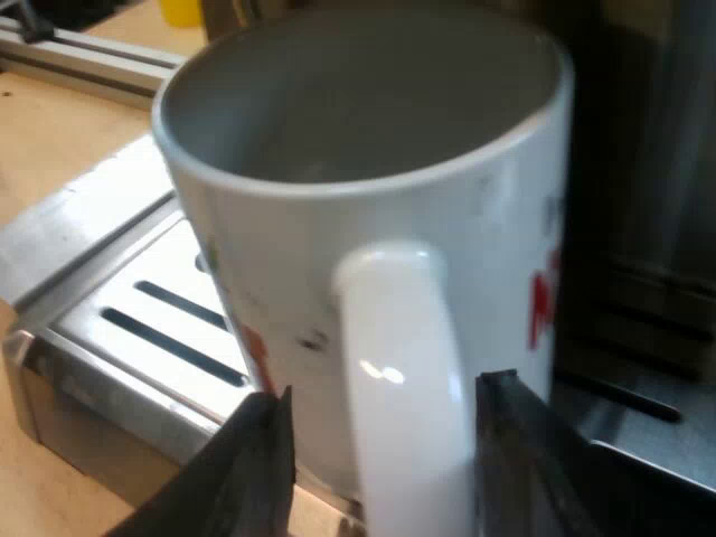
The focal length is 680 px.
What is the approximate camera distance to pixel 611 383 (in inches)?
7.57

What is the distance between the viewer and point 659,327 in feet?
0.68

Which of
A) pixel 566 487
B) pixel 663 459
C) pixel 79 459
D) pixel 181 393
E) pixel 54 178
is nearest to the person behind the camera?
pixel 566 487

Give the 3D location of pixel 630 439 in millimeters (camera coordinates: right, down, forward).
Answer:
(68, 41, 179)

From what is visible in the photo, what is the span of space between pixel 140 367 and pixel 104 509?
60mm

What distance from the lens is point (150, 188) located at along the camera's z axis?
0.30 metres

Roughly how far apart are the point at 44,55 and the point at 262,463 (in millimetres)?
506

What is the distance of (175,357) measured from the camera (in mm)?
220

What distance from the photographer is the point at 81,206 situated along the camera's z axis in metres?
0.30

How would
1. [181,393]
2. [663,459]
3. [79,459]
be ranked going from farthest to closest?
1. [79,459]
2. [181,393]
3. [663,459]

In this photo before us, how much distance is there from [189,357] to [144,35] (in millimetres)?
440

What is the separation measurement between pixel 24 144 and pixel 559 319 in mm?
391

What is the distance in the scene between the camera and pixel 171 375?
0.21m

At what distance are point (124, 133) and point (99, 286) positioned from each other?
0.23 metres

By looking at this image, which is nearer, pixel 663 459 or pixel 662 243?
pixel 663 459

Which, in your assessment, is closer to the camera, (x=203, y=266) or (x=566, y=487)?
(x=566, y=487)

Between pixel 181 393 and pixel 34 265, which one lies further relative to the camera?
pixel 34 265

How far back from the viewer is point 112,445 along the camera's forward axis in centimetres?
21.8

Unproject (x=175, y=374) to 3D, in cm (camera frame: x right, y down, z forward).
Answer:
(-6.0, 2.9, 21.5)

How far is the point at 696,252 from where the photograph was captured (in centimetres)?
21.4

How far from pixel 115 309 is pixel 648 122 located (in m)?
0.18

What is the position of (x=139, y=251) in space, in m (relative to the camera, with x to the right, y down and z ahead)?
(-0.088, -0.011, 0.266)

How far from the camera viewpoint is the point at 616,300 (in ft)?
0.71
